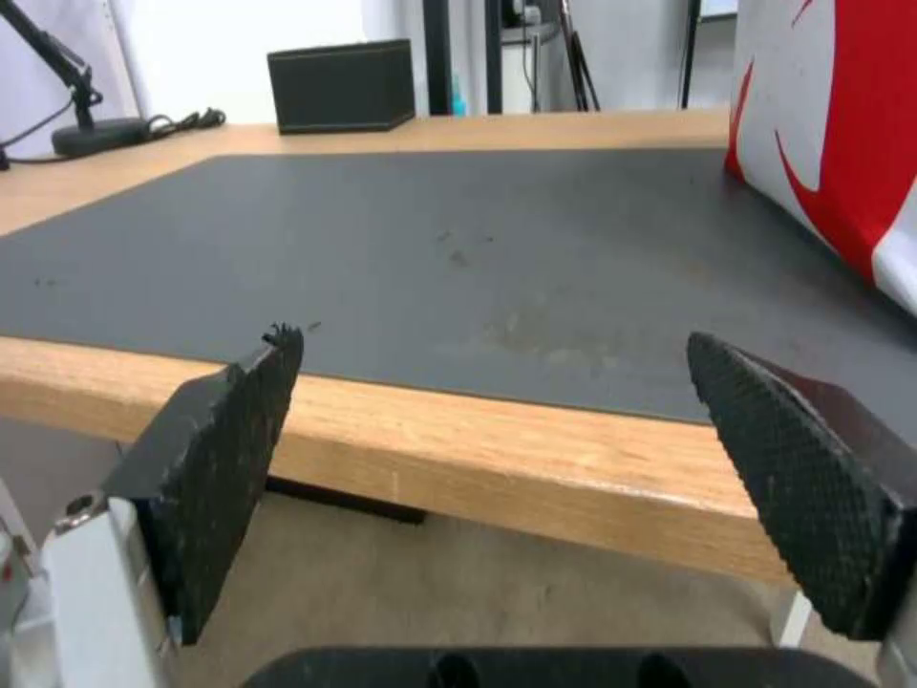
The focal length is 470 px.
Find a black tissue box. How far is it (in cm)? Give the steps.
Pixel: (342, 87)
Edges: (273, 96), (412, 83)
Apparent size = √((412 − 273)² + (96 − 83)²) = 140 px
Real size ≈ 22.6 cm
Depth = focal length × real size ÷ apparent size = 470 × 22.6 ÷ 140 = 75.9 cm
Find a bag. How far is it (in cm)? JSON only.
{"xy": [822, 120], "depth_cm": 23.3}
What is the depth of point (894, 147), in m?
0.202
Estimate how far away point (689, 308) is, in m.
0.249
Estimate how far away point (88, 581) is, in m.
0.063
